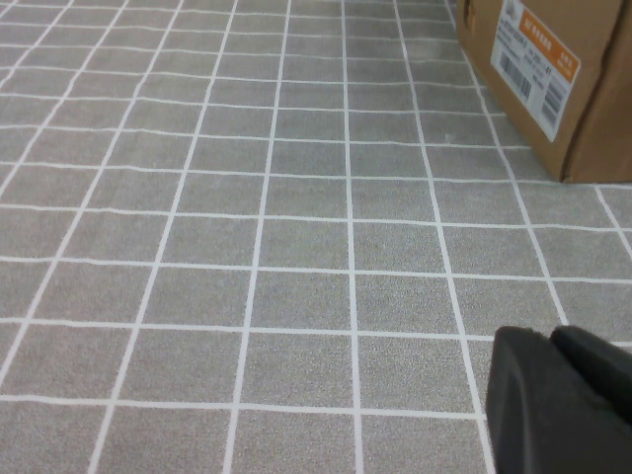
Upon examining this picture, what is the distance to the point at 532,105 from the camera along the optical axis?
376 mm

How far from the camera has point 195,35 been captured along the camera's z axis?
1.570ft

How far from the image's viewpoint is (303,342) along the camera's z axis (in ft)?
0.861

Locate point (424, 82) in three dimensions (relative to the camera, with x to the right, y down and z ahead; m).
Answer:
(0.081, -0.121, 0.434)

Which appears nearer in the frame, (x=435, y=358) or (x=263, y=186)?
(x=435, y=358)

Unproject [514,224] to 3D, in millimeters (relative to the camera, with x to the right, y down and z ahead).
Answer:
(109, -14, 323)

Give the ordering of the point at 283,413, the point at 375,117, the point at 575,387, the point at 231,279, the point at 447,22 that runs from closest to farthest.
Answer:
the point at 575,387 → the point at 283,413 → the point at 231,279 → the point at 375,117 → the point at 447,22

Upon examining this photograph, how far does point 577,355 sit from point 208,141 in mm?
307

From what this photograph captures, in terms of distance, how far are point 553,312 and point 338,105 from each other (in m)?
0.204

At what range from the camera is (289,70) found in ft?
1.451

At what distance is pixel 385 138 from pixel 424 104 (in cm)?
5.3

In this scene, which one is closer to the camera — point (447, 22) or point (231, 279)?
point (231, 279)

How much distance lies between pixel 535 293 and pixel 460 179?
91 millimetres

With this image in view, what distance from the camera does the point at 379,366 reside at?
25.4cm

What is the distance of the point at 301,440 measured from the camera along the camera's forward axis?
0.229 meters

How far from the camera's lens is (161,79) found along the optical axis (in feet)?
1.397

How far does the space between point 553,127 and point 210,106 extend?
8.51 inches

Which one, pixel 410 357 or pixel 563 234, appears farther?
pixel 563 234

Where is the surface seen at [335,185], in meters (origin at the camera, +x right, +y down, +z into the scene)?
(0.013, -0.038, 0.344)

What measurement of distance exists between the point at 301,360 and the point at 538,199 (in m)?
0.174

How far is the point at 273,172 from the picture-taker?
351 millimetres

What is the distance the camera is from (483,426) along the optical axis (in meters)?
0.235

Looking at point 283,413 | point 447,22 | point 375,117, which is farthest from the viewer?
point 447,22
